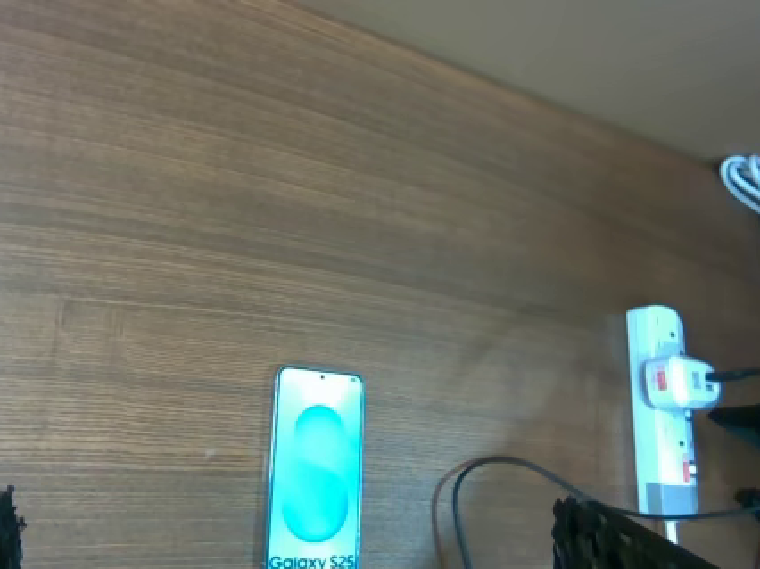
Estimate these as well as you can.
How far must the jaws travel forward to reach the level of the phone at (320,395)?
11.2 in
Is the phone leftwards compared to the claw? Yes or no?
no
